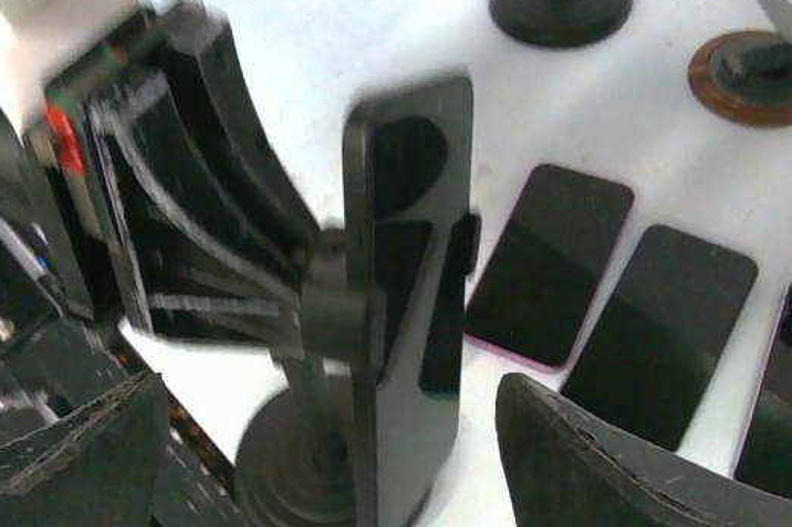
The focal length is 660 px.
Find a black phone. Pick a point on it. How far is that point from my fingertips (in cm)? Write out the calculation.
Where the fingertips would meet: pixel (329, 387), depth ≈ 14.9 cm
Black phone: pixel (531, 298), depth ≈ 41.6 cm
Ahead = object depth - fingertip depth = 41.6 - 14.9 = 26.7 cm
Right of the fingertips ≈ 12.6 cm
Down from the fingertips ≈ -2.4 cm
Straight-line distance = sqrt(ahead^2 + right^2 + down^2) = sqrt(26.7^2 + 12.6^2 + (-2.4)^2) = 29.6 cm
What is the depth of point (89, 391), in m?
0.436
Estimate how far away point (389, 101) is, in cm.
16.8
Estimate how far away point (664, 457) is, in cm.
9.5
